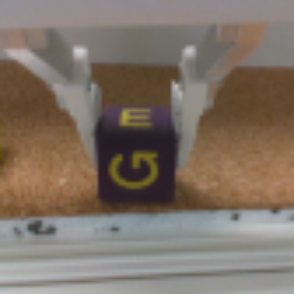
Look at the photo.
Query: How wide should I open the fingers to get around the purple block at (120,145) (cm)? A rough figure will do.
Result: About 3 cm
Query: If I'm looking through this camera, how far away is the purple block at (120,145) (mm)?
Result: About 168 mm
